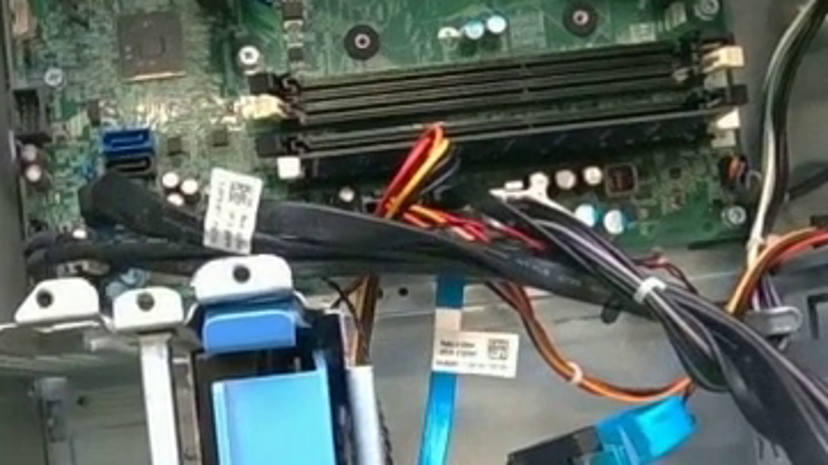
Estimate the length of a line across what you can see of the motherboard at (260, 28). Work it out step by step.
Real size: about 24.3 cm
Edges: (8, 28), (728, 28)
Apparent size = 728 - 8 = 720 px
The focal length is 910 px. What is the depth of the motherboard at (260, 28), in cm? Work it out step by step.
Depth = focal length * real size / apparent size = 910 * 24.3 / 720 = 30.7 cm
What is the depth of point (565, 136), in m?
0.282
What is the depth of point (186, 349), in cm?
17.4
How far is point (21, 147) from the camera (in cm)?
30.1
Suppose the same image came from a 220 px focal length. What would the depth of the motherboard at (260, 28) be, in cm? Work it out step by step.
Depth = focal length * real size / apparent size = 220 * 24.3 / 720 = 7.4 cm
